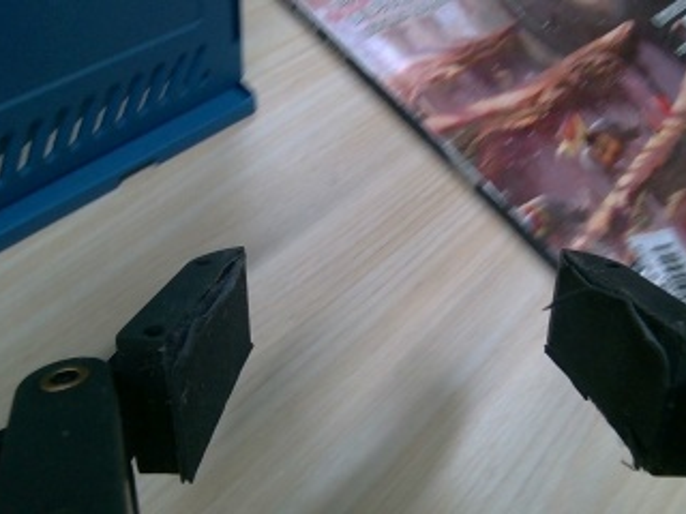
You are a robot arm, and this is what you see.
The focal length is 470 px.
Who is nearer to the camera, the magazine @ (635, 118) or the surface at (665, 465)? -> surface at (665, 465)
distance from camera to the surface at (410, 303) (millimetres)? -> 128
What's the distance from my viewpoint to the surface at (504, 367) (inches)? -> 4.9
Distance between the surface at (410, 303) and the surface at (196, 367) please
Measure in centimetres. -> 7.1
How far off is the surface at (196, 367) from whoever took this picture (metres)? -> 0.069
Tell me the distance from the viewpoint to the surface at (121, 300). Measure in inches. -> 4.5
